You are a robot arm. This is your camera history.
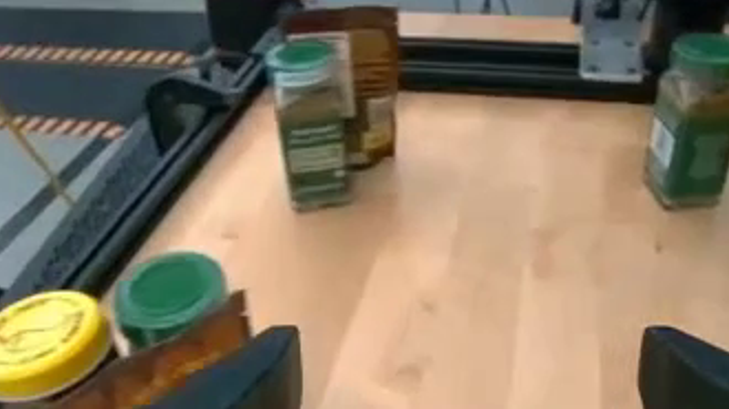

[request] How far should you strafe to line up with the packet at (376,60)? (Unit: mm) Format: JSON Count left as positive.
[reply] {"left_mm": 30}
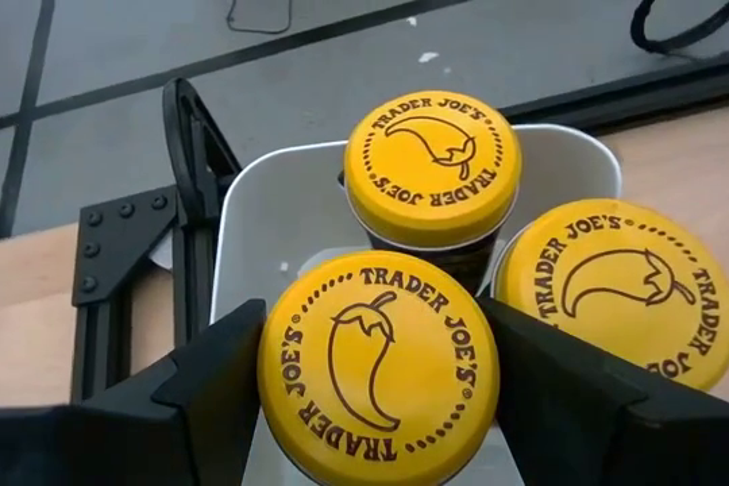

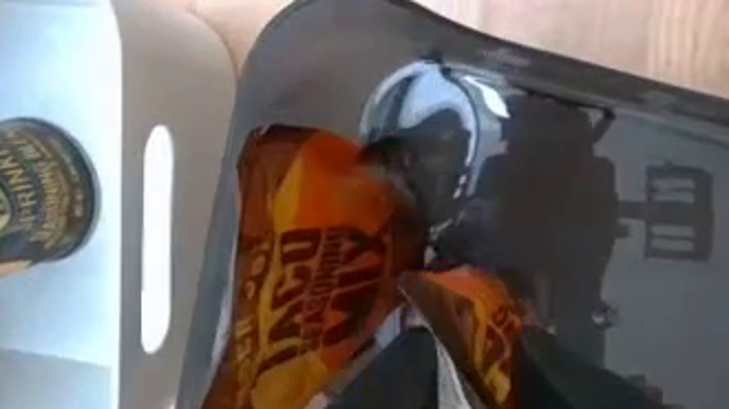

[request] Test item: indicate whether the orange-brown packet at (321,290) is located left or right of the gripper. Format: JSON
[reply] {"estimate": "left"}
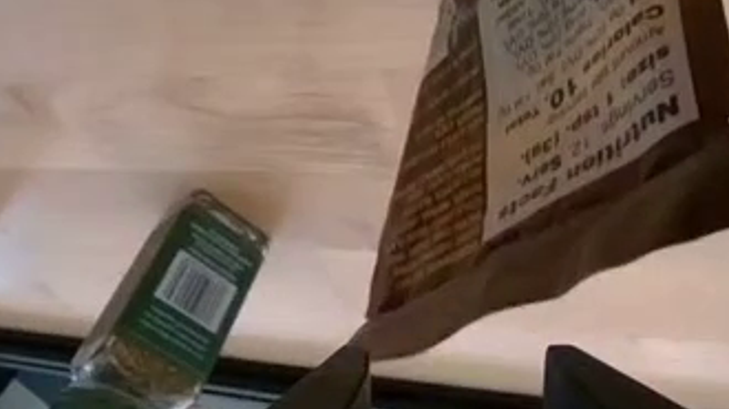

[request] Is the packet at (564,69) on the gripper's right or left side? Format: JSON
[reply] {"estimate": "right"}
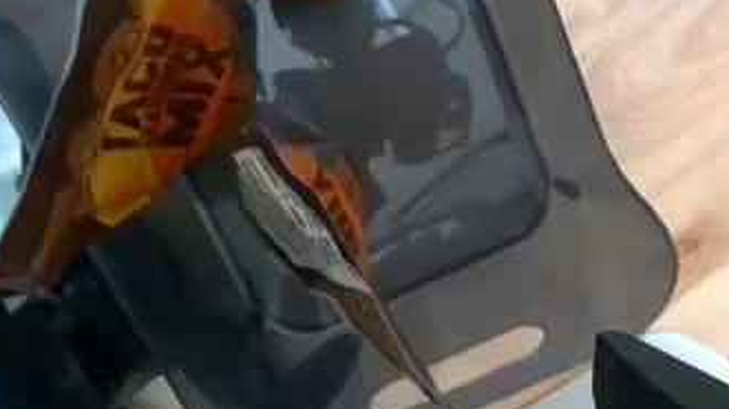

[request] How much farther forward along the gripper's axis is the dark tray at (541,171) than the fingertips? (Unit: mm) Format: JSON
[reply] {"estimate_mm": 165}
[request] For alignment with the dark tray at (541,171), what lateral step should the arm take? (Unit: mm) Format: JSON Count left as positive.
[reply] {"left_mm": -41}
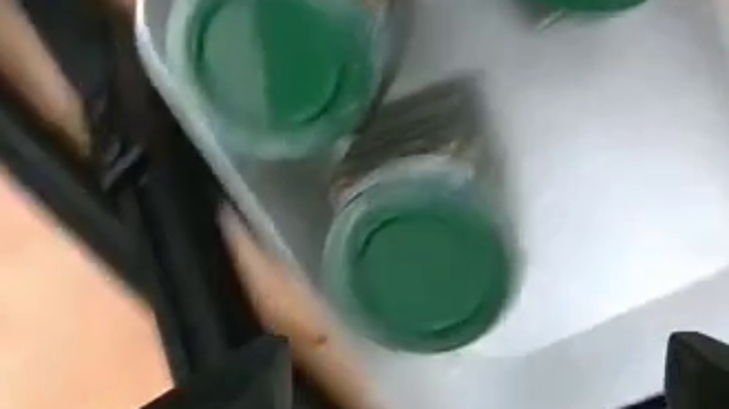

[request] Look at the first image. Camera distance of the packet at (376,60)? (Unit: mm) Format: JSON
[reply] {"estimate_mm": 489}
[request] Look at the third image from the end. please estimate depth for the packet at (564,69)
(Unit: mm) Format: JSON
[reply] {"estimate_mm": 111}
